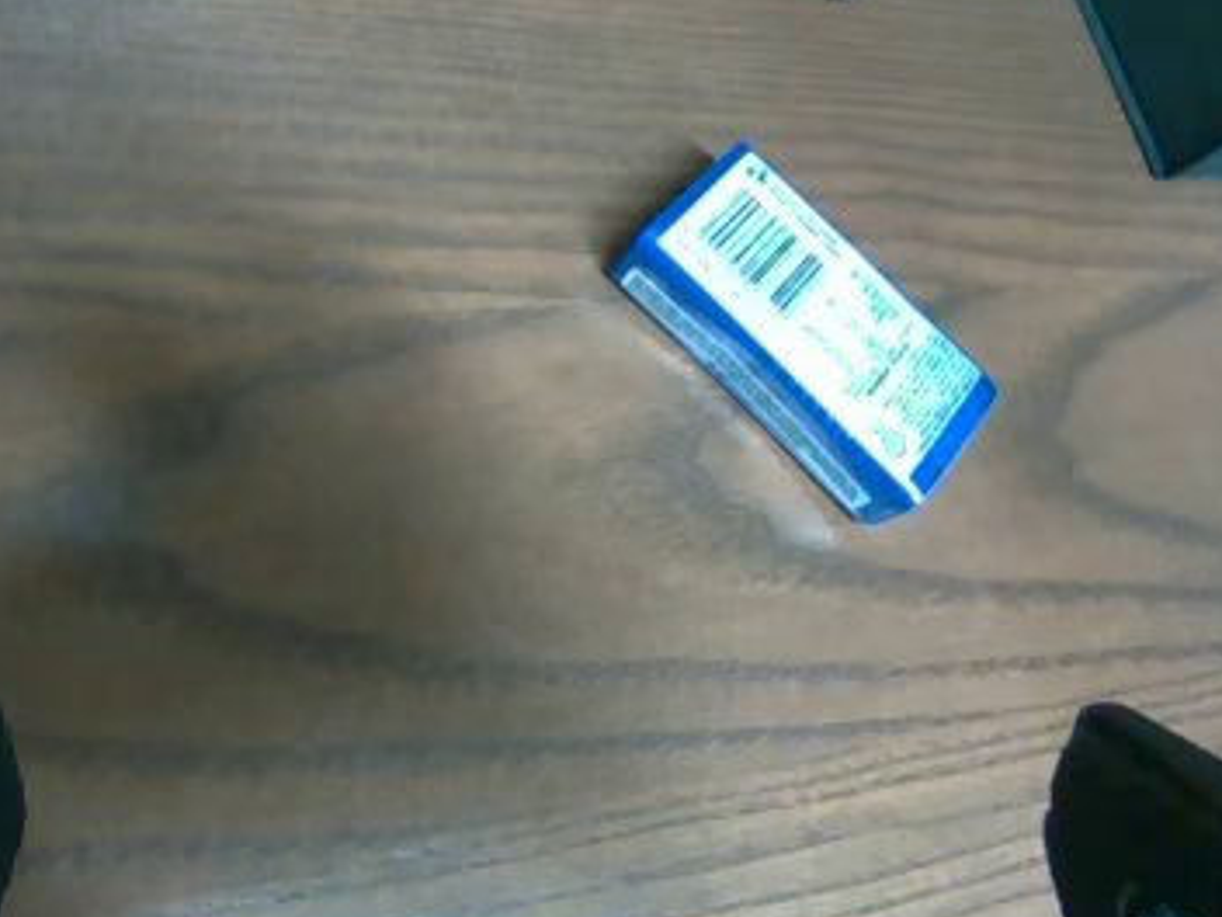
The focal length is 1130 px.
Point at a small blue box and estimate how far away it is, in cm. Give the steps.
Pixel: (751, 279)
Edges: (676, 203), (944, 470)
Apparent size = sqrt((944 - 676)**2 + (470 - 203)**2) = 378 px
Actual size ~ 7.5 cm
Distance from the camera = focal length * actual size / apparent size = 1130 * 7.5 / 378 = 22.4 cm
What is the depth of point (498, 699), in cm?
20.1
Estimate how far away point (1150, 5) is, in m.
0.301
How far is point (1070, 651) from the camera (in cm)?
24.4
